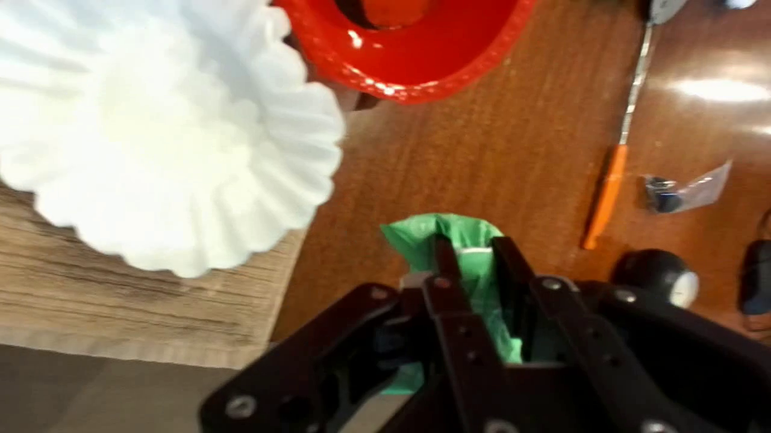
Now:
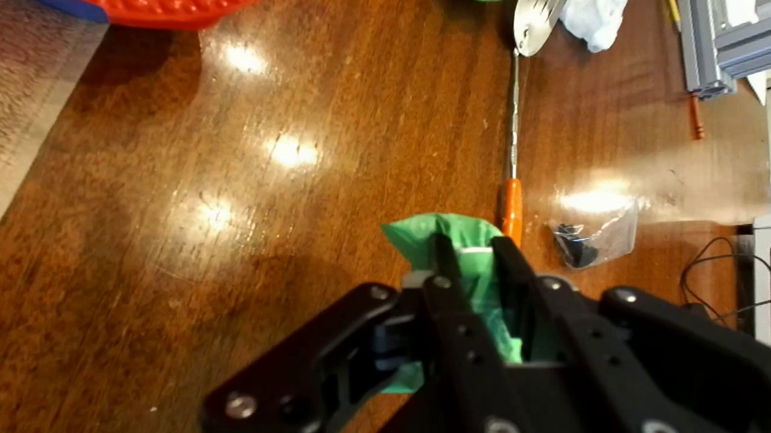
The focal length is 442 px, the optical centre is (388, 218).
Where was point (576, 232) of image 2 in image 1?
[665, 187]
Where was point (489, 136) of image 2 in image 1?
[608, 106]
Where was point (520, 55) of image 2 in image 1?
[653, 25]
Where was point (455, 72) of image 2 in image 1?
[590, 54]
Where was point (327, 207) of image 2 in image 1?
[481, 175]
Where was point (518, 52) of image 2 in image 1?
[652, 23]
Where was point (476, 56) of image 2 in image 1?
[611, 35]
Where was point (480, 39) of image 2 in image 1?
[618, 18]
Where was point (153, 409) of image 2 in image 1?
hidden
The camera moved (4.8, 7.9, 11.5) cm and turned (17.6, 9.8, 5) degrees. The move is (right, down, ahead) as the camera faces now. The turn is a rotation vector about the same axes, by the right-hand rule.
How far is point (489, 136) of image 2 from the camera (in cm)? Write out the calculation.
Match in image 1: (608, 106)
Lens distortion: small
Corrected for the turn = (608, 106) rotated by (-17.6, -9.8, -5) degrees = (511, 233)
Shift in y = 233 − 136 = 97 px
Pixels from centre = 233 − 218 = 15 px
Depth = (focal length × move down − pixels from centre × move ahead) ÷ shift = (442 × 7.9 − 15 × 11.5) ÷ 97 = (3491.8 − 172.5) ÷ 97 = 3319.3 ÷ 97 = 34.2 cm
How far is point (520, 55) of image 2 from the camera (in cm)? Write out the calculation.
Match in image 1: (653, 25)
Lens distortion: small
Corrected for the turn = (653, 25) rotated by (-17.6, -9.8, -5) degrees = (533, 164)
Shift in y = 164 − 55 = 109 px
Pixels from centre = 164 − 218 = -54 px
Depth = (focal length × move down − pixels from centre × move ahead) ÷ shift = (442 × 7.9 − (-54) × 11.5) ÷ 109 = (3491.8 − (-621)) ÷ 109 = 4112.8 ÷ 109 = 37.7 cm
